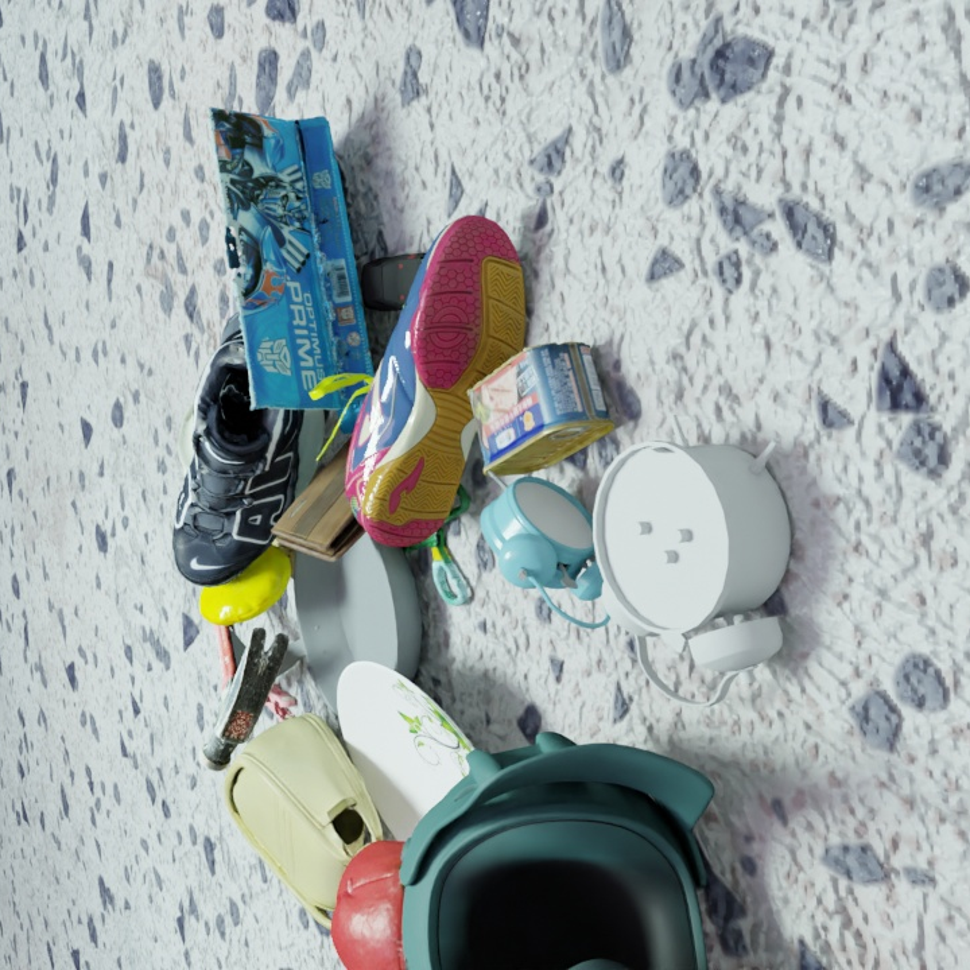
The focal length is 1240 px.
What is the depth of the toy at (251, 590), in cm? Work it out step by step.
Edge pixels: (202, 617), (291, 561)
Real size ≈ 9.5 cm
Size in the image = √((291 − 202)² + (617 − 561)²) = 105 px
Depth = focal length × real size / size in the image = 1240 × 9.5 / 105 = 112.2 cm
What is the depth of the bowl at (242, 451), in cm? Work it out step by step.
Edge pixels: (184, 441), (324, 441)
Real size ≈ 12.8 cm
Size in the image = 324 − 184 = 140 px
Depth = focal length × real size / size in the image = 1240 × 12.8 / 140 = 113.4 cm
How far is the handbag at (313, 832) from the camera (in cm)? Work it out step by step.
Edge pixels: (233, 753), (335, 906)
Real size ≈ 16.4 cm
Size in the image = √((335 − 233)² + (906 − 753)²) = 184 px
Depth = focal length × real size / size in the image = 1240 × 16.4 / 184 = 110.5 cm
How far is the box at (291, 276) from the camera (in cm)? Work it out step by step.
Edge pixels: (269, 118), (314, 408)
Real size ≈ 23.1 cm
Size in the image = √((314 − 269)² + (408 − 118)²) = 293 px
Depth = focal length × real size / size in the image = 1240 × 23.1 / 293 = 97.8 cm
